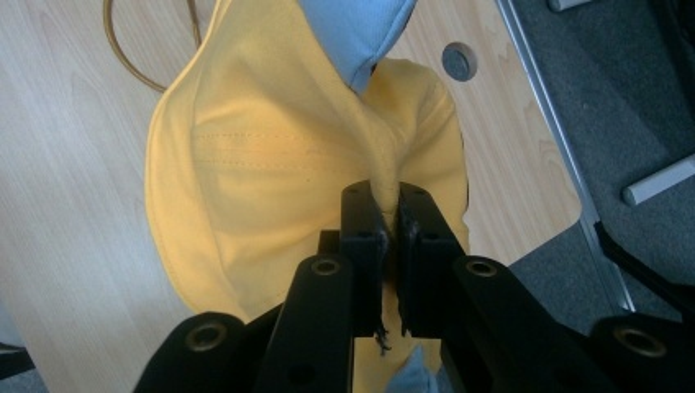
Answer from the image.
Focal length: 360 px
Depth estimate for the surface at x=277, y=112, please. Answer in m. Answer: Estimated at 0.137 metres.
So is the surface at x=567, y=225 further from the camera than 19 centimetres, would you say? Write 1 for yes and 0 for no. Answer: 1
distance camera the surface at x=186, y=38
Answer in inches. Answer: That's 13.9 inches.
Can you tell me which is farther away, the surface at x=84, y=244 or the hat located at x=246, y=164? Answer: That's the surface at x=84, y=244.
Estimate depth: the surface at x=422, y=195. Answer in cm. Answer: 10.3 centimetres or so.
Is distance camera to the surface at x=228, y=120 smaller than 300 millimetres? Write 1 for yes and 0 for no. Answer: 1
